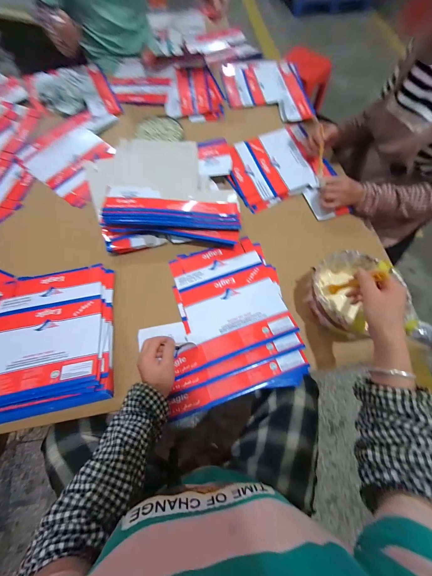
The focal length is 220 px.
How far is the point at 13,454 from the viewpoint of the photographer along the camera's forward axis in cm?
106.8

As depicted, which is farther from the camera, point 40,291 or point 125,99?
point 125,99

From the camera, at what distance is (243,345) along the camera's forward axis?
19.65 inches

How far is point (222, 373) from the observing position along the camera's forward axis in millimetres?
477

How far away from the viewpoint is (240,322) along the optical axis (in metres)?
0.53

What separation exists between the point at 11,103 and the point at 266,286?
3.570 ft

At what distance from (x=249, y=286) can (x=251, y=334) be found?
0.13 metres

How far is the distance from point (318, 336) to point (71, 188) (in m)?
0.85

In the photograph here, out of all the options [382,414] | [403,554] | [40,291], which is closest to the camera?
[403,554]

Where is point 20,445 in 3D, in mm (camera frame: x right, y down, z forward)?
(-950, 764, 1085)

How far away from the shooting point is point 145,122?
800mm

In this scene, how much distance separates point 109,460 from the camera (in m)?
0.33

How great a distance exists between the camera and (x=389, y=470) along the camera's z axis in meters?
0.29

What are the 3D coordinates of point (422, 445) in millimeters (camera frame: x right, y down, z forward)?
(264, 201, 285)

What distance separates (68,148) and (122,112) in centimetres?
24.4

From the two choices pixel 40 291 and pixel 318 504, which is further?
pixel 318 504

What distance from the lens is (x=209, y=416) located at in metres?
1.13

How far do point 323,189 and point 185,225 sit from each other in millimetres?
405

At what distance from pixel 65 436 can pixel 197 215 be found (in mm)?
584

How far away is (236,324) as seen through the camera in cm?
52.3

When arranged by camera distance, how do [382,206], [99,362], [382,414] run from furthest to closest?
[382,206], [99,362], [382,414]

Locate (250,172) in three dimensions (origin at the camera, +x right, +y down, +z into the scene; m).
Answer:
(0.110, -0.368, 0.710)

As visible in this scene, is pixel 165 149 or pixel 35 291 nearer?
pixel 35 291
